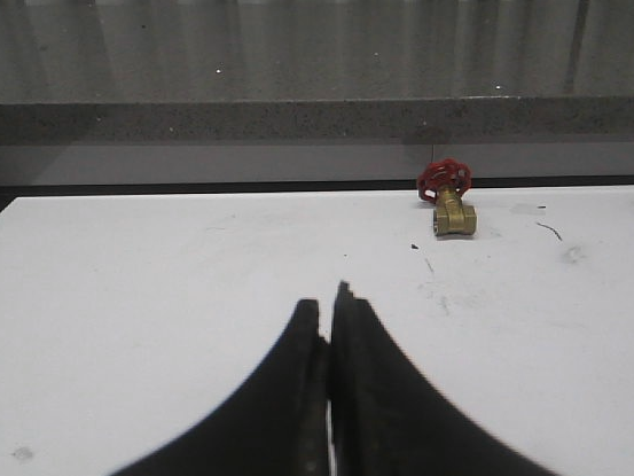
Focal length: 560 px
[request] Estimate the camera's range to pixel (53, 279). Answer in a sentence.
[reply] From where the picture was taken, pixel (53, 279) is about 44.9 cm away.
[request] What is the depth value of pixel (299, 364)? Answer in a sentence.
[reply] The camera is separated from pixel (299, 364) by 9.4 cm.
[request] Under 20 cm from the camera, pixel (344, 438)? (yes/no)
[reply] Yes
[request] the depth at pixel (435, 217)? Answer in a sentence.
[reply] Along the camera's viewing axis, pixel (435, 217) is 49.9 cm out.
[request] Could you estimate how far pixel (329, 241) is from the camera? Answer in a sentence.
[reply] The depth of pixel (329, 241) is 48.8 cm.
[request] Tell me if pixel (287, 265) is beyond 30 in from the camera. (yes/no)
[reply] No
